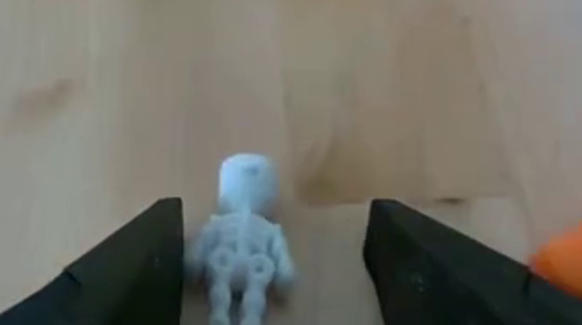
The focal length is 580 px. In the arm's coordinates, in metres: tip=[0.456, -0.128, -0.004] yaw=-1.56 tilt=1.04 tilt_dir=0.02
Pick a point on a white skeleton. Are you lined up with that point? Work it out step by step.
White skeleton: pixel (241, 254)
Going straight down, the gripper lands at: (280, 224)
Gap right in the image ≈ -0.008 m
Gap up in the image ≈ -0.008 m
Image right, in the arm's axes = (cos(yaw), sin(yaw)) = (cos(-1.56), sin(-1.56)) = (0.011, -1.000)
Image up, in the arm's axes = (-sin(yaw), cos(yaw)) = (1.000, 0.011)
Move = gap right × image right + gap up × image up = -0.008 × (0.011, -1.000) + (-0.008) × (1.000, 0.011) = (-0.008, 0.008) m
Goal = tip + move = (0.456, -0.128) + (-0.008, 0.008) = (0.448, -0.120) m
Length of the move = √((-0.008)² + 0.008²) = 0.011 m
Lined up (within 0.02 m)? 0.011 < 0.02, so yes
